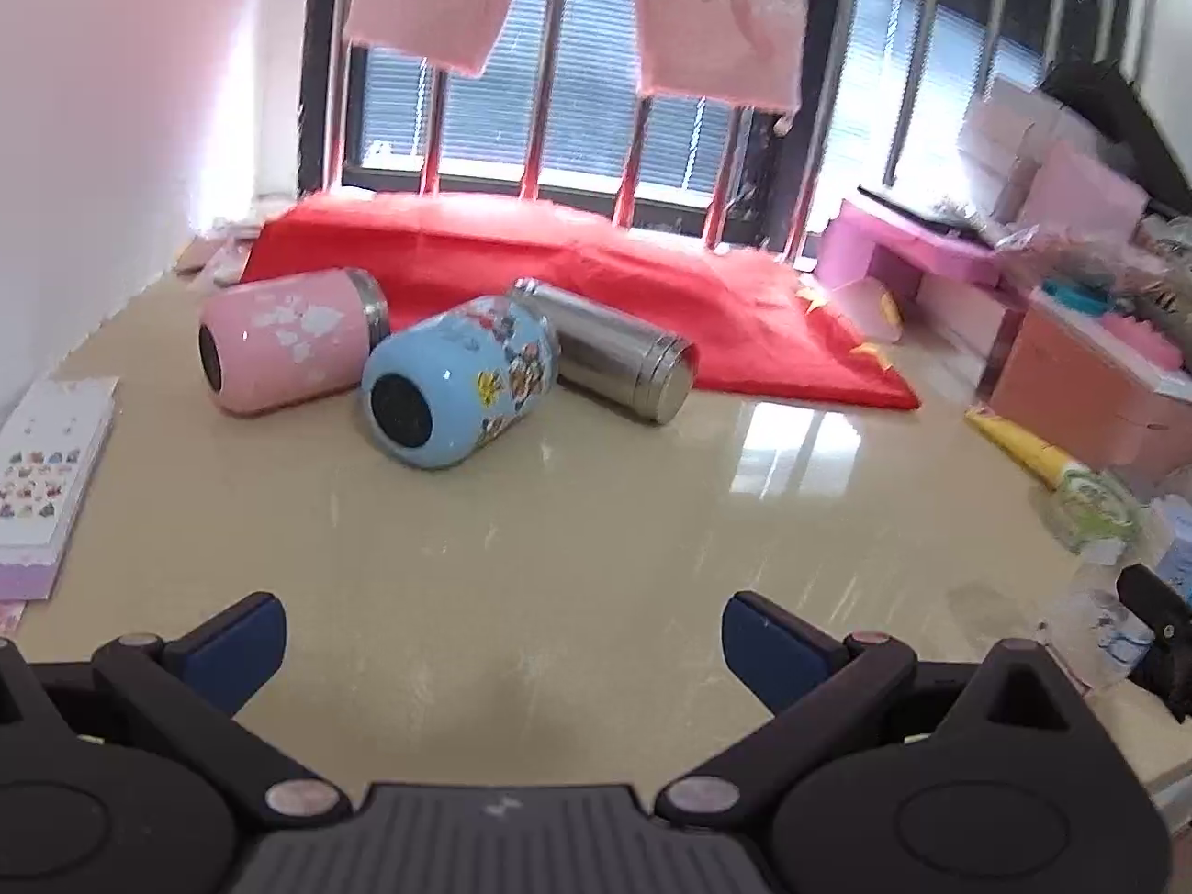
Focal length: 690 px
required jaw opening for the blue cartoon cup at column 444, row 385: 8 cm
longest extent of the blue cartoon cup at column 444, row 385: 13 cm
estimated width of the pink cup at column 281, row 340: 8 cm
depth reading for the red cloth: 66 cm
